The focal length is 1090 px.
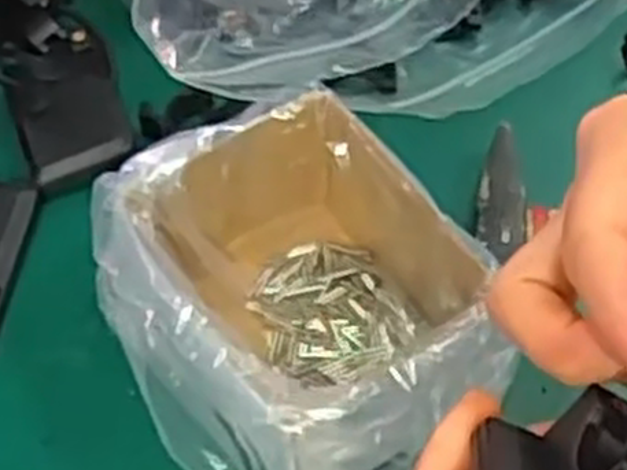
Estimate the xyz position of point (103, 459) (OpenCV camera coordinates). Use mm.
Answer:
(-79, 85, 419)

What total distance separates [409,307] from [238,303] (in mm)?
70

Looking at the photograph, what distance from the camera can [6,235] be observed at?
46.3cm

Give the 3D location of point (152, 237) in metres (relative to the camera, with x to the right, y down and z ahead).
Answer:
(-0.055, 0.001, 0.383)

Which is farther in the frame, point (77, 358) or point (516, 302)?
point (77, 358)

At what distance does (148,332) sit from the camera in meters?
0.382

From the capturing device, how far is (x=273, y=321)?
0.441 m

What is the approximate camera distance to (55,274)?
0.470 meters

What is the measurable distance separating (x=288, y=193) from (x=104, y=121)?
102mm

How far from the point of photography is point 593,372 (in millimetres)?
244

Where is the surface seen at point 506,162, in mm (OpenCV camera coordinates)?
(84, -32, 466)

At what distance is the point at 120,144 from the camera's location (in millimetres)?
483

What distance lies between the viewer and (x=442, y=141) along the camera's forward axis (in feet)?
1.607

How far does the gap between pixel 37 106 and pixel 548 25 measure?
0.246m

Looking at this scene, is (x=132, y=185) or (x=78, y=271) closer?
(x=132, y=185)

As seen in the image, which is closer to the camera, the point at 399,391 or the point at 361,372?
the point at 399,391

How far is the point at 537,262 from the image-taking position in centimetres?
26.2

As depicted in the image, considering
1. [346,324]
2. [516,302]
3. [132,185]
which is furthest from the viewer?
[346,324]

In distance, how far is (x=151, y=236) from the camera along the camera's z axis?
383 mm

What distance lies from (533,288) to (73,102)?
0.300 m

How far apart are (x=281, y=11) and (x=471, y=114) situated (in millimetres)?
98

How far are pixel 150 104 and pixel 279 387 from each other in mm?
192

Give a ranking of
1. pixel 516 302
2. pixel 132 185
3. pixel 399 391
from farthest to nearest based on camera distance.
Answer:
pixel 132 185, pixel 399 391, pixel 516 302
